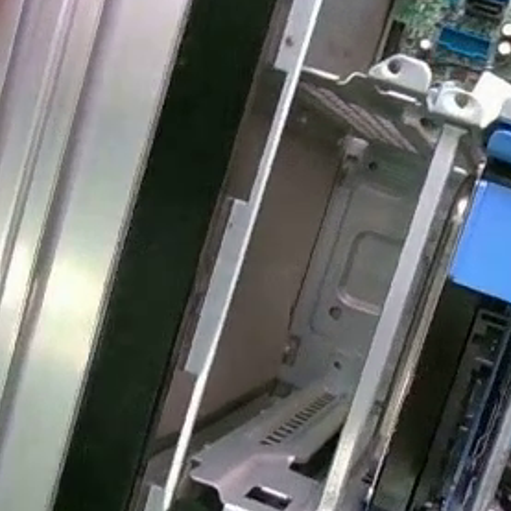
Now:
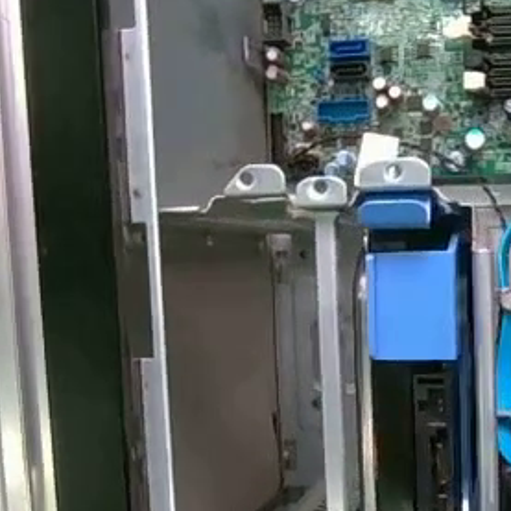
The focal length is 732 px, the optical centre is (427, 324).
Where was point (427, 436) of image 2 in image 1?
[470, 368]
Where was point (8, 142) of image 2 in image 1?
out of view
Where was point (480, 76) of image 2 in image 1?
out of view
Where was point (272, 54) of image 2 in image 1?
out of view
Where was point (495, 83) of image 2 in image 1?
out of view
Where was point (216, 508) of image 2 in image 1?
[224, 370]
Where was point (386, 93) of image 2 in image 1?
out of view
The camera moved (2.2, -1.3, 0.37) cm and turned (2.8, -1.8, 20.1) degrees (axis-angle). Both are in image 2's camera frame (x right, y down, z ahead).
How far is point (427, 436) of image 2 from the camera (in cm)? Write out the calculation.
Same point in image 1: (470, 368)
Lens distortion: small
With the camera's turn undone = (470, 368) rotated by (-2.8, 1.8, -20.1) degrees = (512, 382)
Shift in x = 512 - 427 = 85 px
Pixels from centre = 512 - 427 = 85 px
Depth = (focal length * move right - pixels from centre * move ahead) / shift = (732 * 2.2 - 85 * 0.37) / 85 = (1610.4 - 31.45) / 85 = 1578.95 / 85 = 18.6 cm
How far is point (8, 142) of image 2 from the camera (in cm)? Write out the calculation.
Same point in image 1: out of view, so can't triangulate
Estimated depth ~ 35.2 cm
